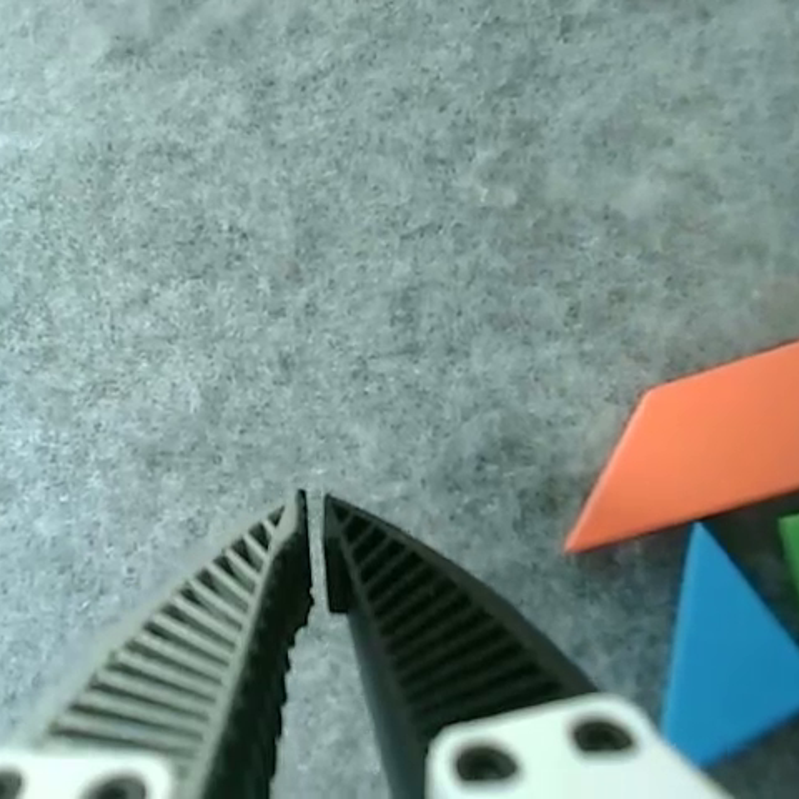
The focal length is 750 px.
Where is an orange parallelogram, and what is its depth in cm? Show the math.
Position in the image: (739, 430)
Endpoints: (720, 366), (762, 501)
Size in pixels = sqrt((762 - 720)^2 + (501 - 366)^2) = 141 px
Actual size: about 2.5 cm
Distance = focal length * actual size / size in pixels = 750 * 2.5 / 141 = 13.3 cm
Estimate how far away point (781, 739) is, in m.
0.132
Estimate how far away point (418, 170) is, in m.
0.178
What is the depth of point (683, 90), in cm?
16.4
